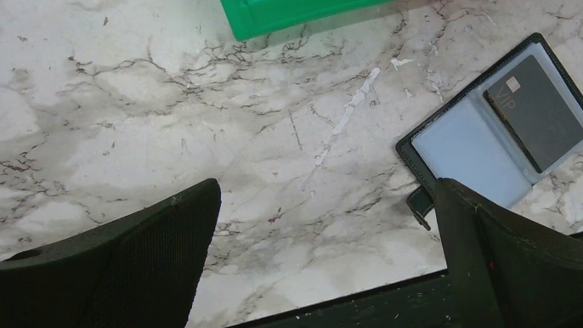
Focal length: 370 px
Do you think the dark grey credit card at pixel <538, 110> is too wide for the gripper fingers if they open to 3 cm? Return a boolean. True
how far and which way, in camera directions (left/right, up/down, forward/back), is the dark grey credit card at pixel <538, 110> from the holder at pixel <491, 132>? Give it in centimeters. Right: 3.9 cm, then up: 1.7 cm, then back: 0.0 cm.
